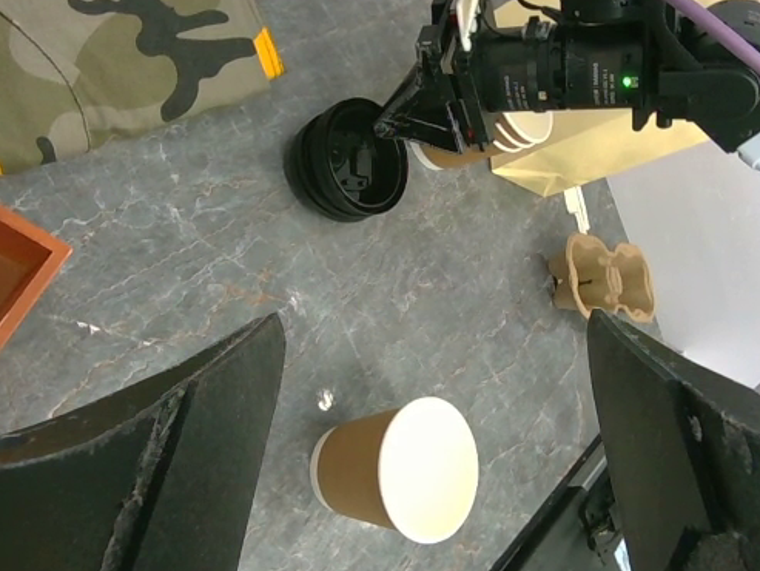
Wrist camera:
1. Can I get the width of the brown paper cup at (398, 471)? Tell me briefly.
I'd say 107 millimeters.
